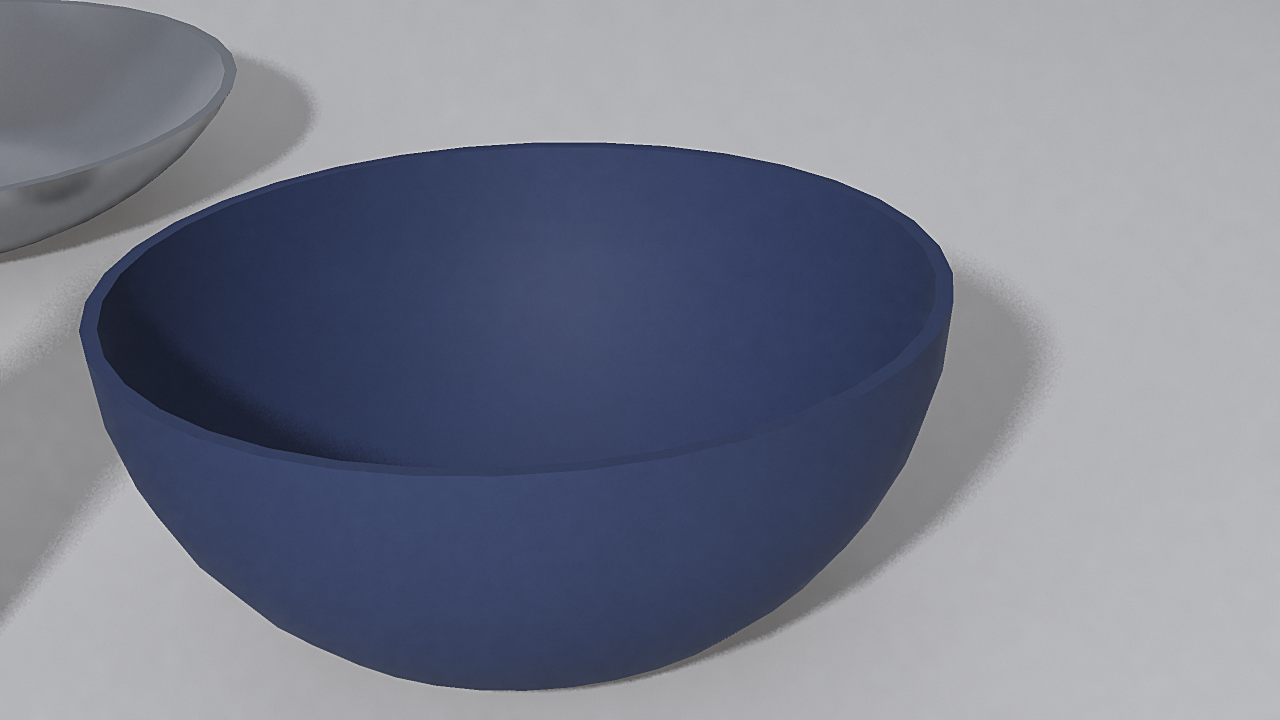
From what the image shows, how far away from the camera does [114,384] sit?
49.3 centimetres

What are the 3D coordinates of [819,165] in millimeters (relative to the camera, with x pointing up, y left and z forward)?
(49, -45, 756)

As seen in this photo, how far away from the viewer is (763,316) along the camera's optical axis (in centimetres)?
58.0

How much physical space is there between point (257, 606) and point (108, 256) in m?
0.23

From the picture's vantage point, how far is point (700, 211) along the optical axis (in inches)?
23.10

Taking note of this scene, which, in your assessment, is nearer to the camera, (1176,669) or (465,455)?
(1176,669)

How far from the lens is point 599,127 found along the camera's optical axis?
78.9cm

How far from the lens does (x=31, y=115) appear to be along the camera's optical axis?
78.9 cm

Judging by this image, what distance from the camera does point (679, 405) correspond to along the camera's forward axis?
58.5cm

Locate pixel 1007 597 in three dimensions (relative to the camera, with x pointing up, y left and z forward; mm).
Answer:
(-43, -66, 544)

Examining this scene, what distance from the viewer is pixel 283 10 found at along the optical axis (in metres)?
0.90

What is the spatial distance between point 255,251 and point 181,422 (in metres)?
0.10

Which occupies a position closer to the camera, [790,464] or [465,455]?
[790,464]

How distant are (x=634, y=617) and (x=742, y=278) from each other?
11.9 centimetres

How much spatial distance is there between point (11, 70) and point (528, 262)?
255 millimetres

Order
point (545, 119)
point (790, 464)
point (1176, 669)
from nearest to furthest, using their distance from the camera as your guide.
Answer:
1. point (790, 464)
2. point (1176, 669)
3. point (545, 119)

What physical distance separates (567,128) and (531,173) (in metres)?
0.20

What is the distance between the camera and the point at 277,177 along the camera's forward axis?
2.502 ft

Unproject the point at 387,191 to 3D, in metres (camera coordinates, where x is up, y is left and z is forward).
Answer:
(0.033, 0.049, 0.588)

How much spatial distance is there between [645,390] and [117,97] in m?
0.25

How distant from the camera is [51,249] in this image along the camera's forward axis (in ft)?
2.37

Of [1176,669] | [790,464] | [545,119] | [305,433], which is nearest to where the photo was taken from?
[790,464]
